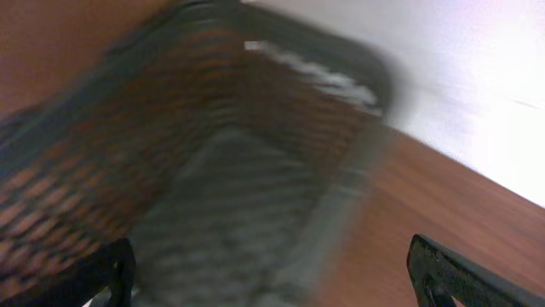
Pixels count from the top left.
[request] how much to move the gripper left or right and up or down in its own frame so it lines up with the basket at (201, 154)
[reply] Left 5.3in, down 6.2in
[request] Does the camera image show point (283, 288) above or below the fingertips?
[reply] Below
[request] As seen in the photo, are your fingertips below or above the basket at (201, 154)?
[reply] Below
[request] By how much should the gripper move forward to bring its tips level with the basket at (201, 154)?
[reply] 15.6in
